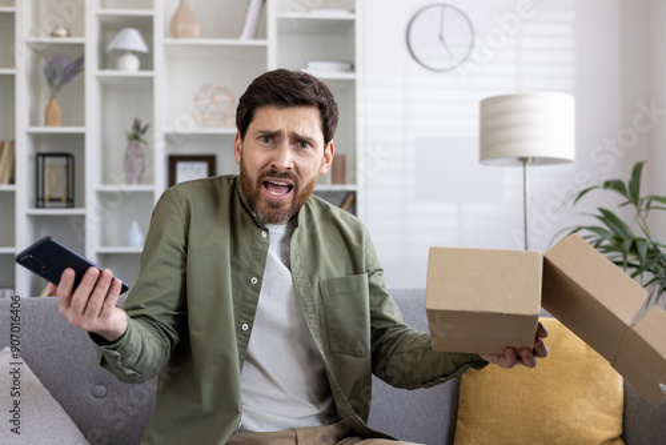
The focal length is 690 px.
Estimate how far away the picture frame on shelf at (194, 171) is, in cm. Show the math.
Edge pixels: (168, 170), (216, 170)
Physical size ≈ 24.8 cm
Size in the image = 216 - 168 = 48 px
Distance = focal length · physical size / size in the image = 690 · 24.8 / 48 = 356.5 cm
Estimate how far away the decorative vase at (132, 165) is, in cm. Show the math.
Edge pixels: (134, 139), (134, 184)
Physical size ≈ 22.3 cm
Size in the image = 184 - 139 = 45 px
Distance = focal length · physical size / size in the image = 690 · 22.3 / 45 = 341.9 cm
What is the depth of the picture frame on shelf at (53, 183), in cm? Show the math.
Edge pixels: (55, 152), (55, 207)
Physical size ≈ 27.3 cm
Size in the image = 207 - 152 = 55 px
Distance = focal length · physical size / size in the image = 690 · 27.3 / 55 = 342.5 cm
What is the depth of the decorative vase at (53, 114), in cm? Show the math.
Edge pixels: (53, 97), (53, 126)
Physical size ≈ 14.2 cm
Size in the image = 126 - 97 = 29 px
Distance = focal length · physical size / size in the image = 690 · 14.2 / 29 = 337.9 cm
